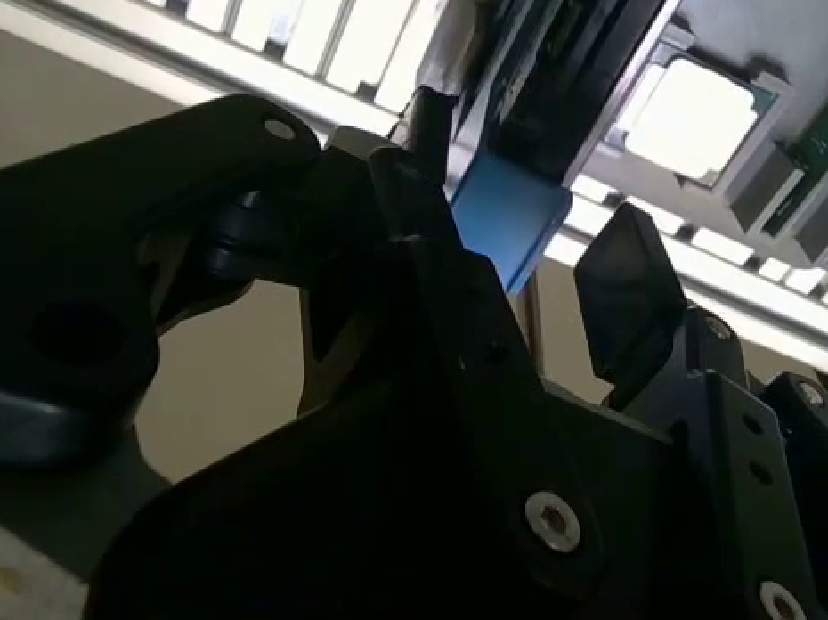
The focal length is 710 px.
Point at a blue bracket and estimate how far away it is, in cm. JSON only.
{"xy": [508, 211], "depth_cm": 13.9}
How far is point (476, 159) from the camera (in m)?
0.136
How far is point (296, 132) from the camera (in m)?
0.109
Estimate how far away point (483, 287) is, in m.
0.093
